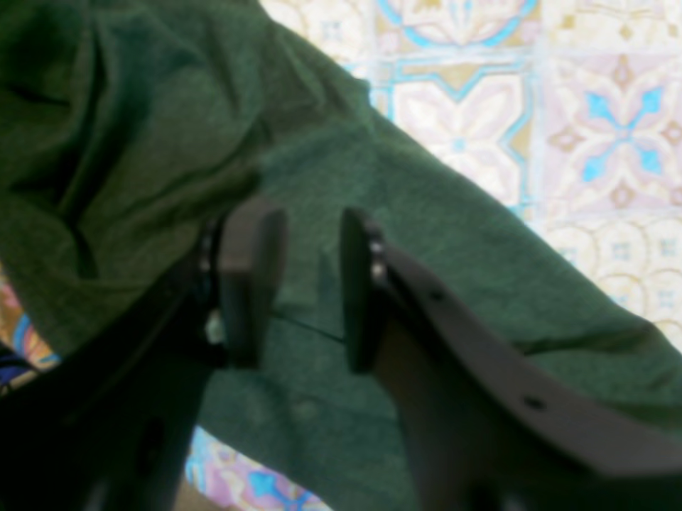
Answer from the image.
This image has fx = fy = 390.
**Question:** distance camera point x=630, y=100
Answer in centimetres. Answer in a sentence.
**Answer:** The estimated depth of point x=630, y=100 from the camera is 21.8 centimetres.

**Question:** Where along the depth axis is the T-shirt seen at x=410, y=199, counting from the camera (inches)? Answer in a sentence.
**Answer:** Measured from the camera, the T-shirt seen at x=410, y=199 is 7.7 inches away.

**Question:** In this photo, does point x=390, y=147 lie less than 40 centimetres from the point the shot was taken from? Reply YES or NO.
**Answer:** YES

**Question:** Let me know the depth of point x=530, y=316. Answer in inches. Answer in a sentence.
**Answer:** Looking through the camera, point x=530, y=316 is about 8.3 inches away.

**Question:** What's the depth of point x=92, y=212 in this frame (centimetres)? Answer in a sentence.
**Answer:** Point x=92, y=212 appears at a camera distance of 16.4 centimetres.

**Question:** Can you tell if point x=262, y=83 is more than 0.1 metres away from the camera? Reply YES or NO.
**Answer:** YES

